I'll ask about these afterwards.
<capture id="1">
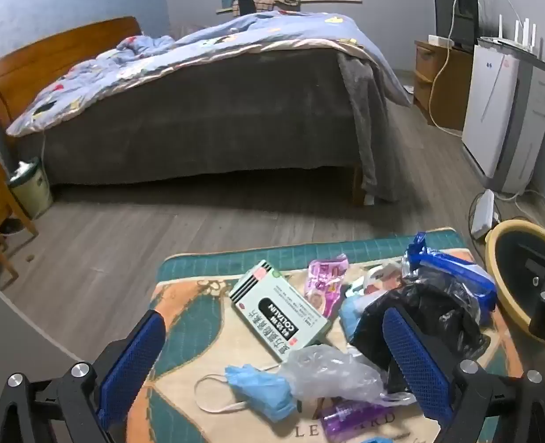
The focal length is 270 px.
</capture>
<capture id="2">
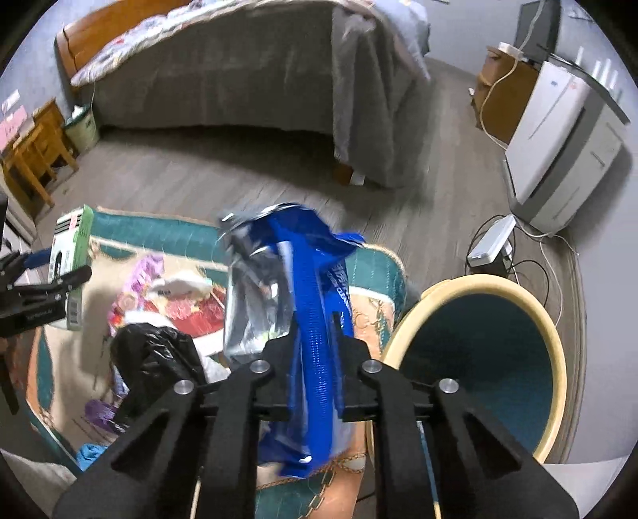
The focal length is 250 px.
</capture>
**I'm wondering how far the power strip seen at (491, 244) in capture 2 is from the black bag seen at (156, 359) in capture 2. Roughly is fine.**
Roughly 65 centimetres.

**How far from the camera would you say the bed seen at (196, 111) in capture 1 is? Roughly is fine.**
Approximately 78 centimetres.

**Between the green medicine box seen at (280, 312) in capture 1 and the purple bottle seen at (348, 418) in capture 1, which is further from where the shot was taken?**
Farther: the green medicine box

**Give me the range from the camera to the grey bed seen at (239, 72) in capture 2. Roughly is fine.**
47 centimetres or so.

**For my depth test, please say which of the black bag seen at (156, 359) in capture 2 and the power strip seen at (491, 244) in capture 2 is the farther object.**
The power strip.

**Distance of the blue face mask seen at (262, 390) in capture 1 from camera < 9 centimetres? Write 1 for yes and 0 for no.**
0

